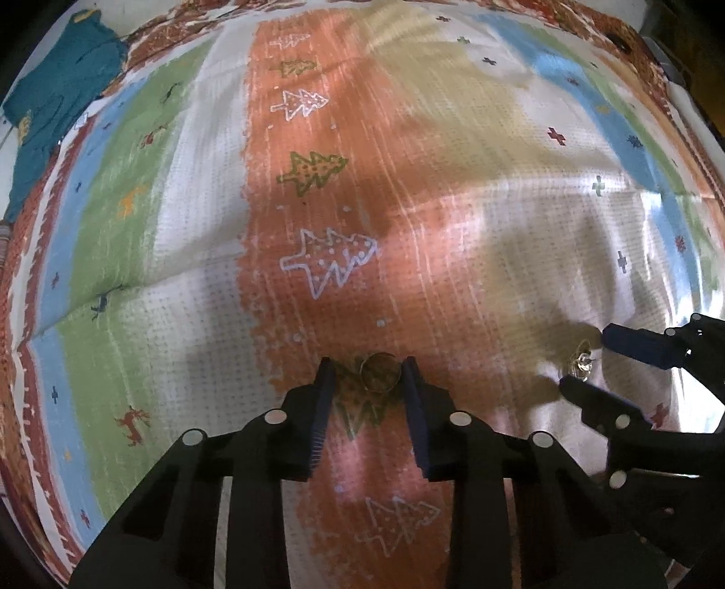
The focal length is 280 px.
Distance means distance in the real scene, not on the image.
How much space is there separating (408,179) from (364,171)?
0.026 meters

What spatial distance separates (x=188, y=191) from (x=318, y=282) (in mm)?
114

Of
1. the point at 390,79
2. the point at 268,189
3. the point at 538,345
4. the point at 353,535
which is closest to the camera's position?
the point at 353,535

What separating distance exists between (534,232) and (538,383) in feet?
0.273

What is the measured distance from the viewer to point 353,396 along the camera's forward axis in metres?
0.116

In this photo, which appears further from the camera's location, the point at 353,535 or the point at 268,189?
the point at 268,189

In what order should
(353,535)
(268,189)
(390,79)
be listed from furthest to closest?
(390,79) → (268,189) → (353,535)

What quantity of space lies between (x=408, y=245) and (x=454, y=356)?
0.182 ft

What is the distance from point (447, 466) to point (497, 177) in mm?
139

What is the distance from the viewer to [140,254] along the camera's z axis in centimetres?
13.0

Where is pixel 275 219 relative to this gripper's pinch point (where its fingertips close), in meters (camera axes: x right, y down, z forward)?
(-0.047, -0.076, 0.004)

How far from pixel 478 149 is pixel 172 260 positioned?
0.628 feet

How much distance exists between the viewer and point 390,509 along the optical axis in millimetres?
101

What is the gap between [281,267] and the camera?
0.121 meters

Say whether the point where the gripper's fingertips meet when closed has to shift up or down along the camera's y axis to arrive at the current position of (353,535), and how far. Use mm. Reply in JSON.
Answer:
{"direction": "down", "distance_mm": 74}

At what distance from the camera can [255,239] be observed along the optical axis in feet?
0.419

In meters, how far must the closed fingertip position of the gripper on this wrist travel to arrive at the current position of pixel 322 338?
0.028

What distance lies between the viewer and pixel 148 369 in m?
0.111

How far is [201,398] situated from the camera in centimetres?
11.0

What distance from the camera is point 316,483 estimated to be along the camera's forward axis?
0.102 m

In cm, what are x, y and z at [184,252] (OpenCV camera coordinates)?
(-10.2, -2.6, 12.9)

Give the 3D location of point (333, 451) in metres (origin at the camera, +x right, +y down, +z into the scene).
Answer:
(-0.015, 0.066, 0.107)

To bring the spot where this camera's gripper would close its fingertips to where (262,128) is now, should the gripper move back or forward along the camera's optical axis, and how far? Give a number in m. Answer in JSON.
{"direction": "forward", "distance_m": 0.025}

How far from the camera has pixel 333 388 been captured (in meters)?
0.107

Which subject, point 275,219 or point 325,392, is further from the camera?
point 275,219

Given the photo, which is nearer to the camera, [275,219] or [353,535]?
[353,535]

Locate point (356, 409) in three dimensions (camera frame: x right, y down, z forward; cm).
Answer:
(-0.5, 4.8, 11.4)
